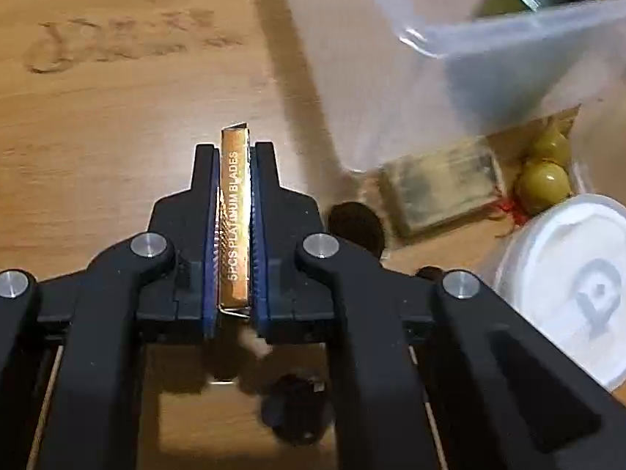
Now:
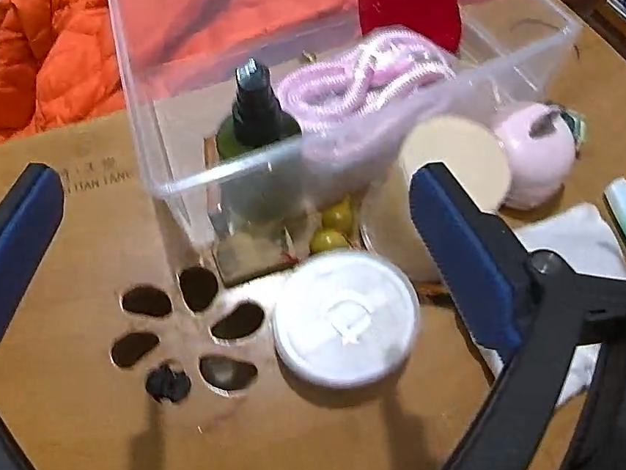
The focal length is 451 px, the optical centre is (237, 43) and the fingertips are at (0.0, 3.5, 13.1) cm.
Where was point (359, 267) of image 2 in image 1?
[604, 222]
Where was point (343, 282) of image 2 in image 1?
[589, 240]
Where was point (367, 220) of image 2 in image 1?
[582, 157]
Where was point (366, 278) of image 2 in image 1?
[612, 237]
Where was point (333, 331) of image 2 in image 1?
[581, 309]
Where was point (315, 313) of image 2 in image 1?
[562, 282]
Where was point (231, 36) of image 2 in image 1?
out of view
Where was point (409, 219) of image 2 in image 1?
out of view
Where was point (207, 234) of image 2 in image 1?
[396, 148]
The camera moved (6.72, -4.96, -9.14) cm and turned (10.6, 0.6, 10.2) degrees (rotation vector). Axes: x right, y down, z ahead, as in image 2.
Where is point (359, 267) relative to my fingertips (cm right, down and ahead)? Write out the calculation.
Same point in image 1: (604, 222)
Lens distortion: too large to triangulate
Estimated depth ~ 17.8 cm
Right of the camera ~ 5.4 cm
Down from the camera ~ 10.0 cm
From the fingertips = (right, down, depth) - fingertips = (5.4, 10.0, 17.8) - (0.0, 3.5, 13.1) = (5.4, 6.5, 4.7) cm
If I closed now, would that point be between the fingertips? no
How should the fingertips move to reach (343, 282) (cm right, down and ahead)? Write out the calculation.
Same point in image 1: (589, 240)
Lens distortion: too large to triangulate
Estimated depth ~ 17.4 cm
Right of the camera ~ 4.6 cm
Down from the camera ~ 10.5 cm
From the fingertips = (right, down, depth) - fingertips = (4.6, 10.5, 17.4) - (0.0, 3.5, 13.1) = (4.6, 7.0, 4.3) cm
If I closed now, would that point be between the fingertips? no
